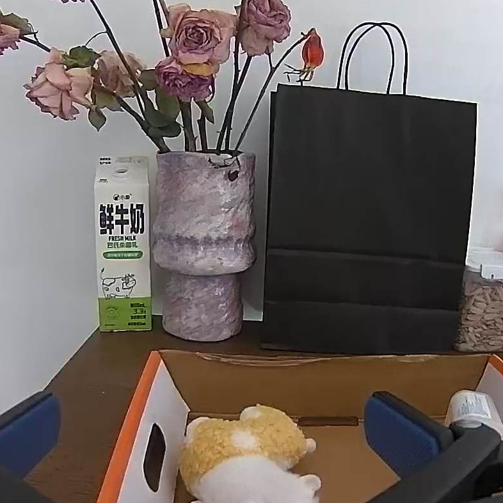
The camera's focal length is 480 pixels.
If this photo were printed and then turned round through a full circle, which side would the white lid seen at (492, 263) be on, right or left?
right

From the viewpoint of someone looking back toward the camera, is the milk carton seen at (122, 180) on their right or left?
right

